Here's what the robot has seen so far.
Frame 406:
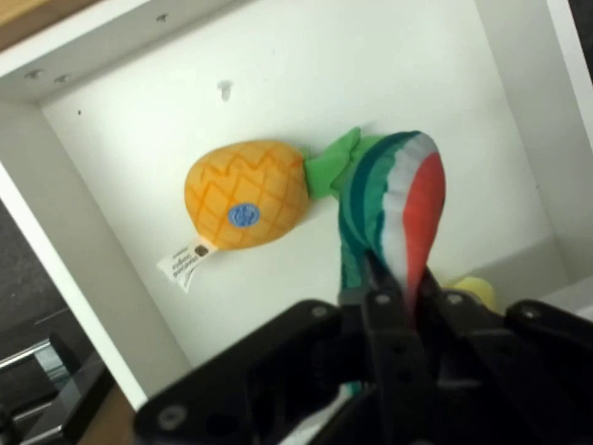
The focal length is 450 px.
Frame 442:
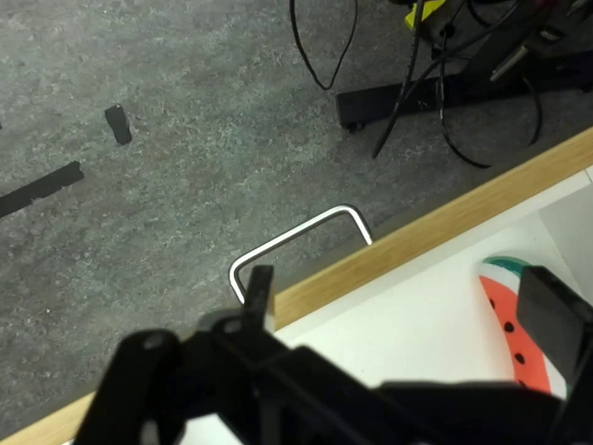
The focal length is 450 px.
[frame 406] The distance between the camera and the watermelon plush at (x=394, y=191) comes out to 153 millimeters.
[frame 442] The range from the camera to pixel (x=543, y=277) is 141 millimeters.
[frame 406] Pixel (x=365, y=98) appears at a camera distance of 389 millimeters.
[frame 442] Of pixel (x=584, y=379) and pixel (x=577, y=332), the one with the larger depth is pixel (x=577, y=332).
